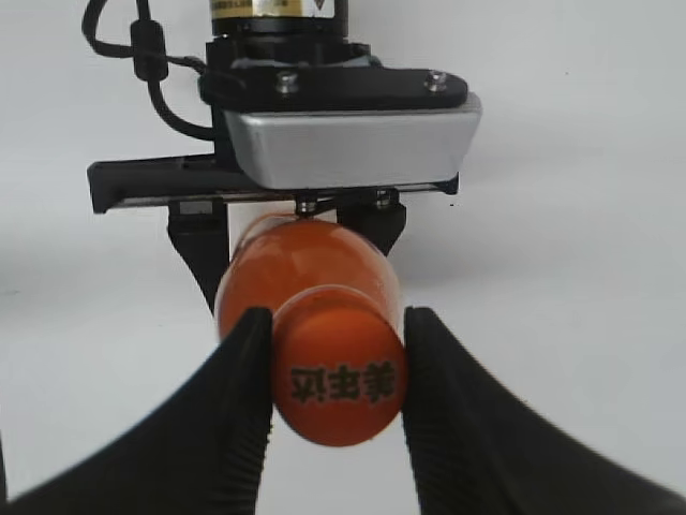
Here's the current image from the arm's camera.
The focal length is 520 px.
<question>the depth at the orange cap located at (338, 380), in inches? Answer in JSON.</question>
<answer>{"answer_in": 4.2}</answer>
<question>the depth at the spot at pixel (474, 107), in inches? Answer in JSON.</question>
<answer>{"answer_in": 6.0}</answer>
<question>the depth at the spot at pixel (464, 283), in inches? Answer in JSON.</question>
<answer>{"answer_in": 14.3}</answer>
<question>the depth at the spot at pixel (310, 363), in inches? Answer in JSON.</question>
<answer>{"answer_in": 4.2}</answer>
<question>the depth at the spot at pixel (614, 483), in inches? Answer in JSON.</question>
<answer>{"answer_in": 2.4}</answer>
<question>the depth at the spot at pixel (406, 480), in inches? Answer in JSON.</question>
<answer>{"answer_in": 14.3}</answer>
